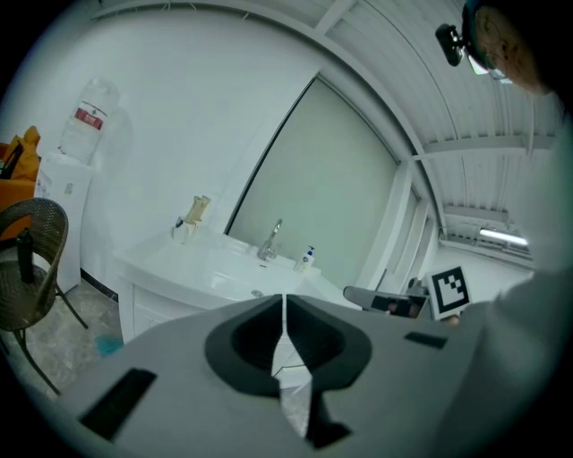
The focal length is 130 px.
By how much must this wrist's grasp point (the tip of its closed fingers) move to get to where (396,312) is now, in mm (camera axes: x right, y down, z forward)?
(149, 66, 33)

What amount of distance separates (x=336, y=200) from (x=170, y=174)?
1.246 metres

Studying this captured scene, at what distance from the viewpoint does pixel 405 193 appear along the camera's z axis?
4.695 feet

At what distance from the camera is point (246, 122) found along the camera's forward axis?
0.665 meters

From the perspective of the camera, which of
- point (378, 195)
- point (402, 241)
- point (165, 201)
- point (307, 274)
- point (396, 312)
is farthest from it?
point (402, 241)

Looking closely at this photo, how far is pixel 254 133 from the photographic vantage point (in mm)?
696

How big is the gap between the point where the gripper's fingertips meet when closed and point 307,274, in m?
0.837

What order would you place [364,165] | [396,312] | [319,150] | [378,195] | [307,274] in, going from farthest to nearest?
1. [378,195]
2. [364,165]
3. [319,150]
4. [307,274]
5. [396,312]

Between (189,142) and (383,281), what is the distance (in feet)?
10.282

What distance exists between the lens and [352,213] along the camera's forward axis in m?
1.288

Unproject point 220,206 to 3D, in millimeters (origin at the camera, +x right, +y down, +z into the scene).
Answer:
(-362, -127, 702)

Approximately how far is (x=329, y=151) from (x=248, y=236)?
39.69 inches

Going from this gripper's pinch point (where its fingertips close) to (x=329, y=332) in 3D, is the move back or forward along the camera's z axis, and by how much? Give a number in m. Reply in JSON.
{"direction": "back", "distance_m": 0.050}

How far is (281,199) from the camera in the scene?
987mm

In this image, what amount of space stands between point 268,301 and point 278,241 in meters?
0.940

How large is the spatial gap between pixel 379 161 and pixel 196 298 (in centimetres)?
201.7

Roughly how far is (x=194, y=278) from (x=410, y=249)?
2.925m

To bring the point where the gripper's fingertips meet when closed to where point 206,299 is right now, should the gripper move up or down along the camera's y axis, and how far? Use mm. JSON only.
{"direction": "down", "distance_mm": 111}

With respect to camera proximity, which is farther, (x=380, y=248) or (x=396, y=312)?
(x=380, y=248)

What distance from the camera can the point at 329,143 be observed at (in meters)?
1.068

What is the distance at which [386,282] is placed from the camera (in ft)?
6.698

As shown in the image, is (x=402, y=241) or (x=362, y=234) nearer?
(x=362, y=234)

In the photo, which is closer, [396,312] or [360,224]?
[396,312]

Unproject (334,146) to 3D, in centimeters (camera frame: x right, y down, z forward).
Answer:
(44.5, -76.4, 109.1)

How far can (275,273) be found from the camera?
0.758 m

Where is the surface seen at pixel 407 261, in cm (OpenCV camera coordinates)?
(213.0, 57.2, 185.9)

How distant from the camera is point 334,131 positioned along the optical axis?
1.071 metres
